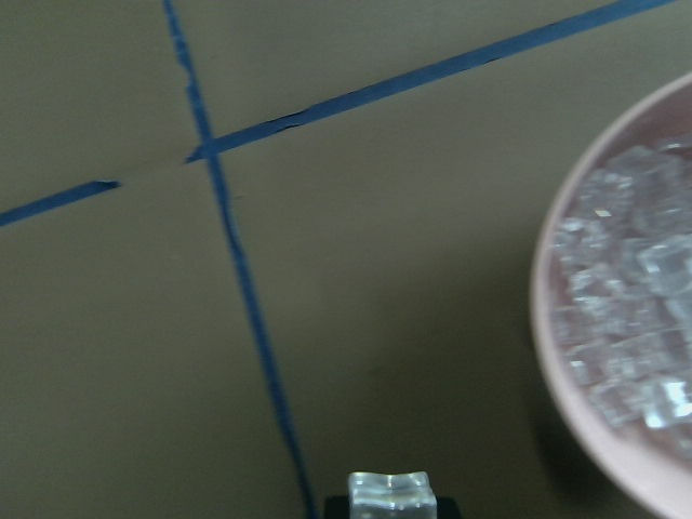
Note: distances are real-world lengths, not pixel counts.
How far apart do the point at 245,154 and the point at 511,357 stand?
0.22m

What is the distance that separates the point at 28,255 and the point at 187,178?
144 mm

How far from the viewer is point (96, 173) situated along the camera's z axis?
36.2cm

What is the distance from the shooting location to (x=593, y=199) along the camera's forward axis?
0.24 metres

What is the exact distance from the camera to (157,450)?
0.36 metres

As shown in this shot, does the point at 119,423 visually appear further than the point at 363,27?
Yes

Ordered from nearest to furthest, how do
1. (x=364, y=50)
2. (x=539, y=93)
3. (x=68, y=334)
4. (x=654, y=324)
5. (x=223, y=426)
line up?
(x=654, y=324) < (x=539, y=93) < (x=364, y=50) < (x=223, y=426) < (x=68, y=334)

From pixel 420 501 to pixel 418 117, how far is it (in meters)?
0.23

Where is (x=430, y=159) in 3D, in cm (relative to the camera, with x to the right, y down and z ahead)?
(5.2, -6.1, 31.2)

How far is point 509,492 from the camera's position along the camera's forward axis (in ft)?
1.01

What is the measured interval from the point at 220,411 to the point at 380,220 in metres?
0.17

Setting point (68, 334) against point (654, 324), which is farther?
point (68, 334)

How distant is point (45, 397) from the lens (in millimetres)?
380

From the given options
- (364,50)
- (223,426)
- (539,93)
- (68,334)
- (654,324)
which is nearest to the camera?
(654,324)

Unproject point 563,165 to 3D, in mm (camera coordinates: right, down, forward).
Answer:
(128, -54, 296)

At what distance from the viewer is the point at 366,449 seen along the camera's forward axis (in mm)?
327

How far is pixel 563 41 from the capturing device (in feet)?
0.96

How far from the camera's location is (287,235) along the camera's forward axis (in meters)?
0.33

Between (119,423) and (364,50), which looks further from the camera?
(119,423)

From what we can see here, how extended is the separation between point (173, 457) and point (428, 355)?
0.20m

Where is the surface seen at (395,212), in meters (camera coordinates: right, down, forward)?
(0.030, -0.029, 0.318)

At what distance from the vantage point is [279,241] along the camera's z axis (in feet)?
1.10
